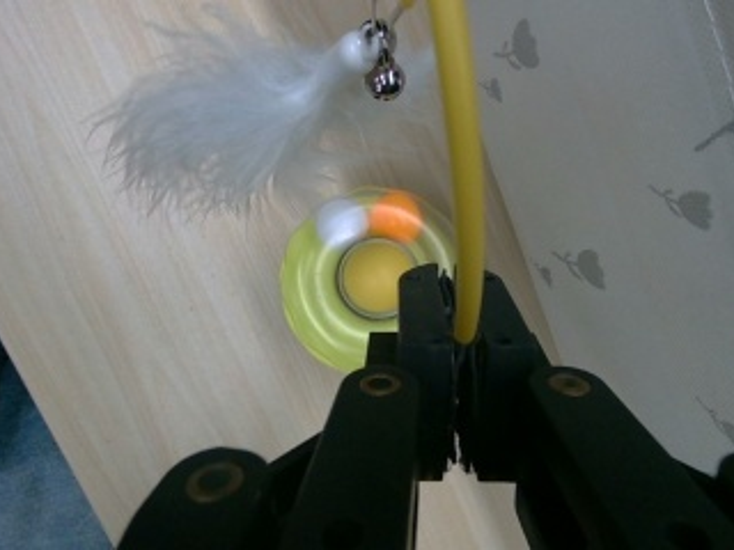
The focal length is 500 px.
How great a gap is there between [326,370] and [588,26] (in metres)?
0.211

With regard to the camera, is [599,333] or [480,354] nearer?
[480,354]

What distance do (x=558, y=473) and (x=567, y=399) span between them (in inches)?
0.43

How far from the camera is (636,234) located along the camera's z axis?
16.6 centimetres

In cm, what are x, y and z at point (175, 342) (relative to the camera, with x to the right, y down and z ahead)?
(-10.4, 3.7, 28.1)

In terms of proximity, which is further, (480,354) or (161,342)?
(161,342)

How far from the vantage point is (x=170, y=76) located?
0.883 ft

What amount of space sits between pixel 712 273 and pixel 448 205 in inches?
6.41

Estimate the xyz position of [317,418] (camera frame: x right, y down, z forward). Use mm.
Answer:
(-28, 82, 289)

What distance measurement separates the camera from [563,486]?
0.059 m

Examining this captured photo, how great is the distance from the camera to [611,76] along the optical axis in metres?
0.148

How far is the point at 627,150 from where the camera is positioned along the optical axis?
15.3cm

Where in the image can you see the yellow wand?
[462, 161]

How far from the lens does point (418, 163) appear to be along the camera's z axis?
28.2 cm

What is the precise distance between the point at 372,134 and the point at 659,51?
0.562ft

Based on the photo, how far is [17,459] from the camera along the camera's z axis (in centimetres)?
30.6

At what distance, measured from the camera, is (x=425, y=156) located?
282mm

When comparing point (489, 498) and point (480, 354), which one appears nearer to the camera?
point (480, 354)
